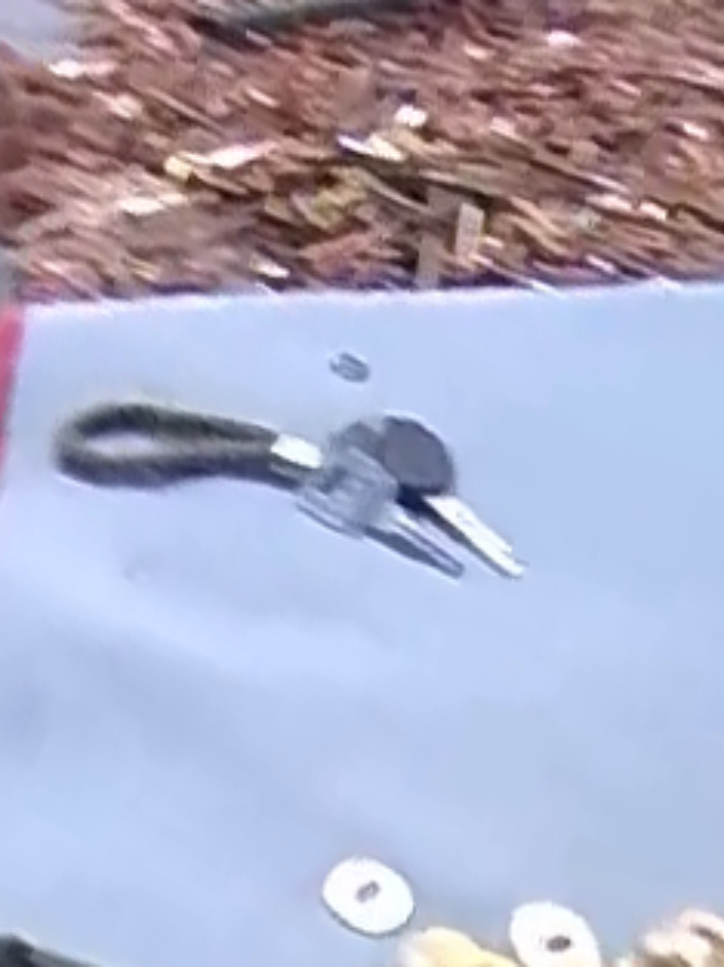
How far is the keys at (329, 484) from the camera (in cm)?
52.2
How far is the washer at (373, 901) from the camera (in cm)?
39.4
